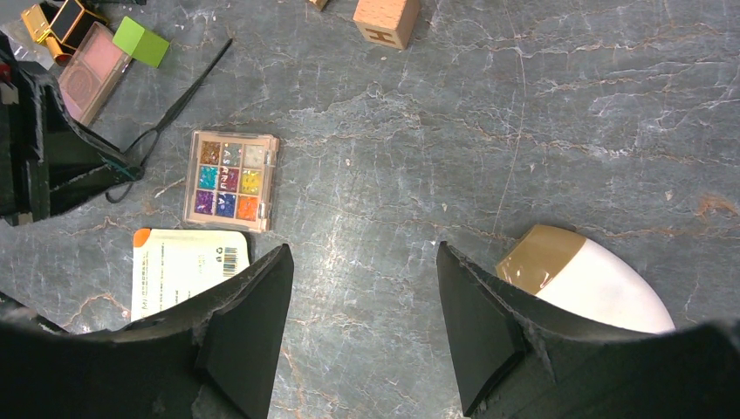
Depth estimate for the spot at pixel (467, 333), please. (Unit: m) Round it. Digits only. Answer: 0.11
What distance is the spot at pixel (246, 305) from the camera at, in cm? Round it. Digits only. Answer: 9
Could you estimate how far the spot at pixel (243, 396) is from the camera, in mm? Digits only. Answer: 92
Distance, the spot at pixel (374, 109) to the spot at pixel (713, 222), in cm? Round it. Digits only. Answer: 20
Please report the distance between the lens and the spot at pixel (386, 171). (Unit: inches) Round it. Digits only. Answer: 10
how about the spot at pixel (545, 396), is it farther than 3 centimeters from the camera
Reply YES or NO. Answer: YES
